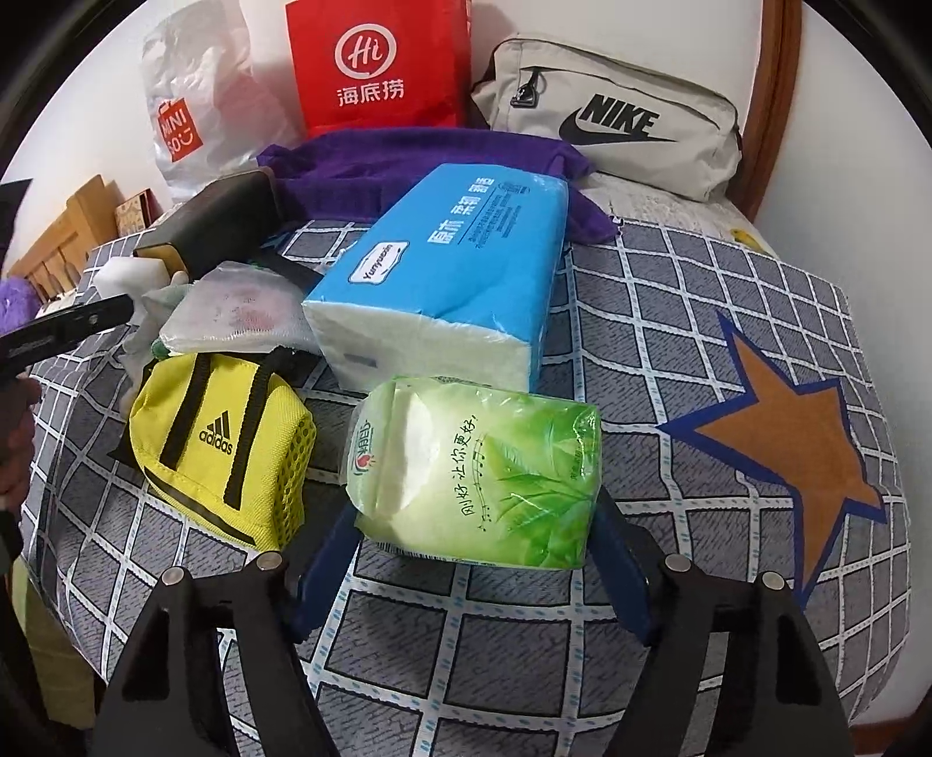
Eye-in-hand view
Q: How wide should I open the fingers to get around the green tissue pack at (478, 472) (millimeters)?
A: approximately 52 mm
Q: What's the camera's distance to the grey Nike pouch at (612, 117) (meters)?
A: approximately 0.297 m
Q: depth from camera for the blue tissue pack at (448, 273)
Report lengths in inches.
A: approximately 4.8 in
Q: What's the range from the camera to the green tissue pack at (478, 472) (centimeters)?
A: approximately 9.7 cm
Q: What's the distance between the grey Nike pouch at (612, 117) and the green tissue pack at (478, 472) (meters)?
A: approximately 0.427 m
